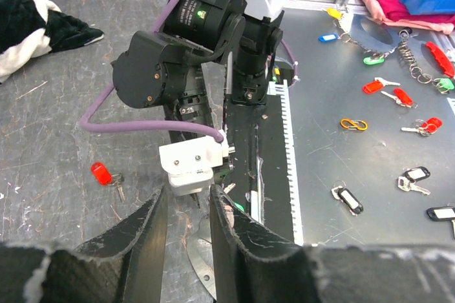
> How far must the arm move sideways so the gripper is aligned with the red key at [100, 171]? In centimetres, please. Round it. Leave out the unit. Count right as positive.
-15
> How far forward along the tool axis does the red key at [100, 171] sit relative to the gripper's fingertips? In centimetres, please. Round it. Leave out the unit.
20
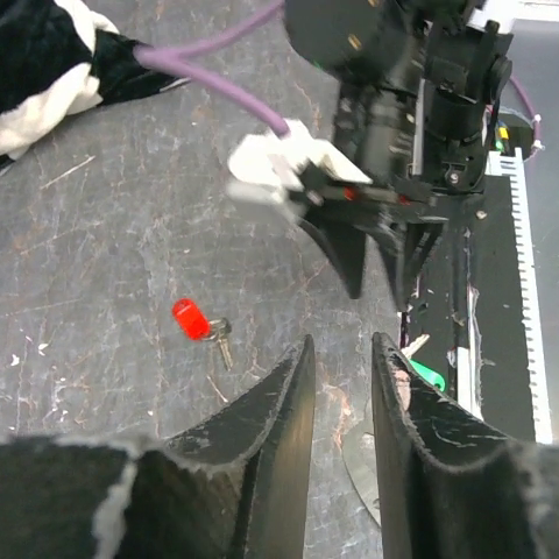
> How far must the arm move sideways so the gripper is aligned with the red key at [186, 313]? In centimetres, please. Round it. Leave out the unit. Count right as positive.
-15
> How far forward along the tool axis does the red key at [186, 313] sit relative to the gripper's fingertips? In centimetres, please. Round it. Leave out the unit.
20
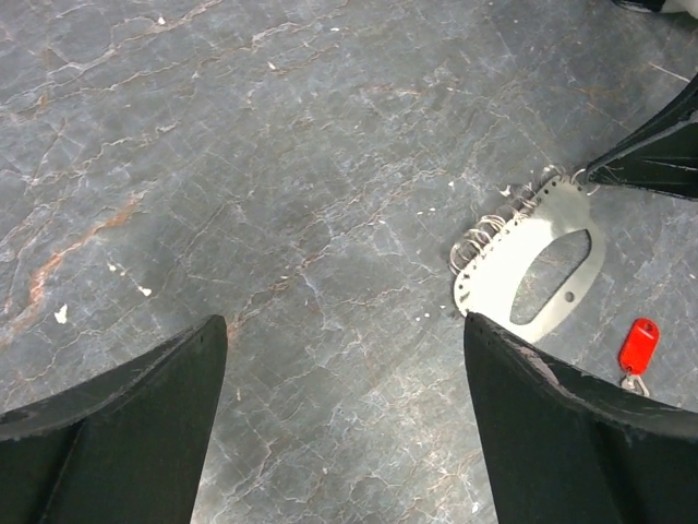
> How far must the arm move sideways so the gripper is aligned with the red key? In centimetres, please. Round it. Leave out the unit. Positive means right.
+23
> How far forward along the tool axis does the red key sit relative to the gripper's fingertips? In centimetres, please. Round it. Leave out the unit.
10
